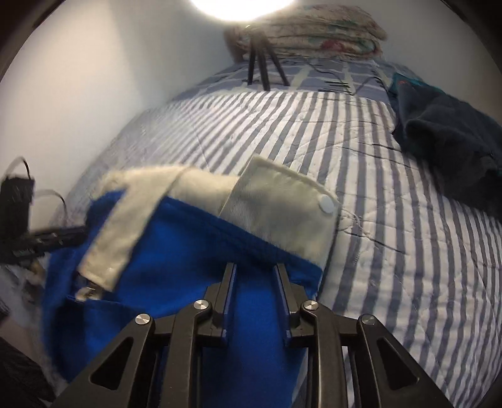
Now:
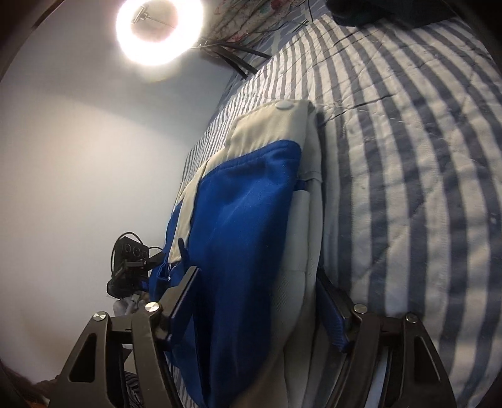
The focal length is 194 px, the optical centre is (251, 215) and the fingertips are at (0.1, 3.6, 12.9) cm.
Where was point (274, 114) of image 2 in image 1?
[314, 215]
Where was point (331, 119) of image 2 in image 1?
[346, 233]
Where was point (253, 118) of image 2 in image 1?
[285, 191]
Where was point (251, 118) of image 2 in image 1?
[280, 185]
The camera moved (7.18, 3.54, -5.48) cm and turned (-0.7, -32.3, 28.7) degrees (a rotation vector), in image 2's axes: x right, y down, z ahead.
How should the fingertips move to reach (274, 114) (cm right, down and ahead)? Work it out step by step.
Same point in image 1: (314, 215)
Lens distortion: noticeable, but triangulation still works here
Corrected for the turn = (314, 215) rotated by (0.7, 32.3, -28.7) degrees = (463, 132)
Disparity in x = 463 - 274 = 189 px
Pixels from centre = 463 - 251 = 212 px
Depth = (focal length * move right - pixels from centre * move ahead) / disparity = (194 * 7.18 - 212 * (-5.48)) / 189 = (1392.92 - (-1161.76)) / 189 = 2554.68 / 189 = 13.5 cm
Right of the camera ≈ 1.8 cm
Down from the camera ≈ -7.9 cm
From the fingertips = (right, down, depth) - fingertips = (1.8, -7.9, 13.5) - (0.1, 3.6, 12.9) = (1.7, -11.5, 0.6) cm
Between the fingers? no
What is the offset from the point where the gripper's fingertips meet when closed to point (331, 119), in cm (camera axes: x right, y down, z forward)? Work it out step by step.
Same point in image 1: (346, 233)
Lens distortion: noticeable, but triangulation still works here
Corrected for the turn = (346, 233) rotated by (0.7, 32.3, -28.7) degrees = (552, 120)
Disparity in x = 552 - 331 = 221 px
Pixels from centre = 552 - 251 = 301 px
Depth = (focal length * move right - pixels from centre * move ahead) / disparity = (194 * 7.18 - 301 * (-5.48)) / 221 = (1392.92 - (-1649.48)) / 221 = 3042.4 / 221 = 13.8 cm
Right of the camera ≈ 6.8 cm
Down from the camera ≈ -8.1 cm
From the fingertips = (right, down, depth) - fingertips = (6.8, -8.1, 13.8) - (0.1, 3.6, 12.9) = (6.7, -11.7, 0.9) cm
Between the fingers? no
